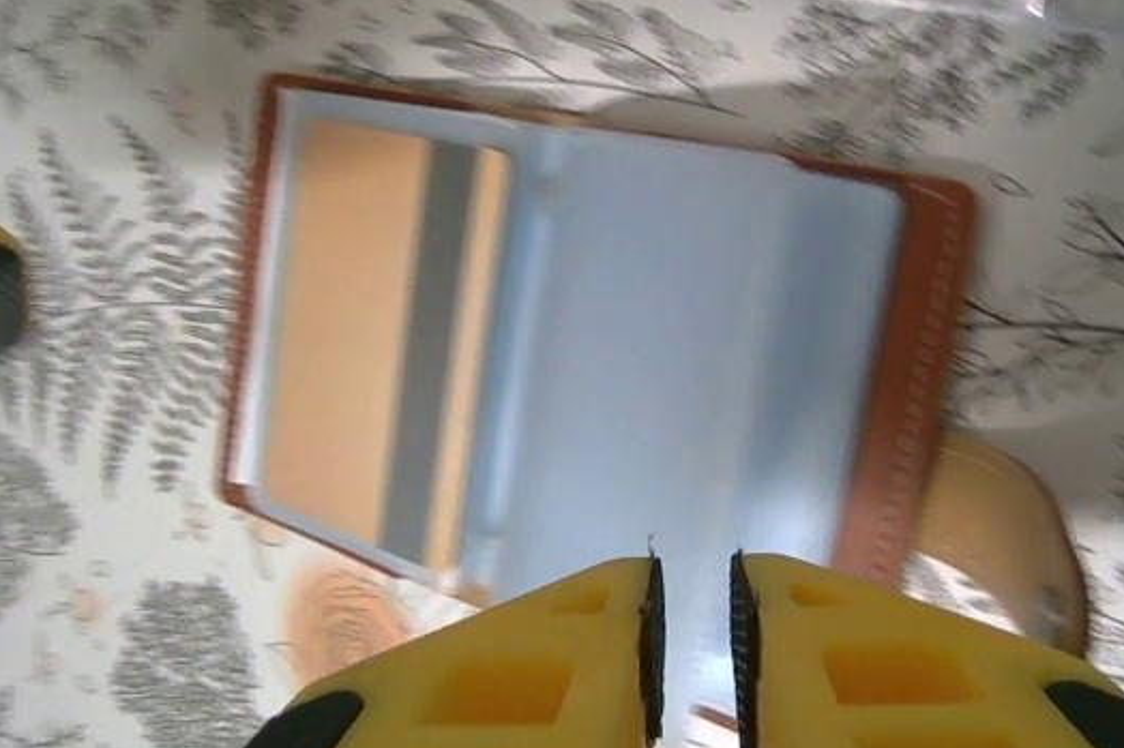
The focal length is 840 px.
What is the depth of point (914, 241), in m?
0.140
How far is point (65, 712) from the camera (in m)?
0.237
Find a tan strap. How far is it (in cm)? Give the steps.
Position in the image: (989, 515)
Opposite edges: (983, 584), (1051, 496)
Apparent span = √((1051 - 983)² + (584 - 496)²) = 111 px
Physical span ≈ 1.9 cm
Distance = focal length × physical span / apparent span = 840 × 1.9 / 111 = 14.4 cm
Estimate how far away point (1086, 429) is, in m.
0.133
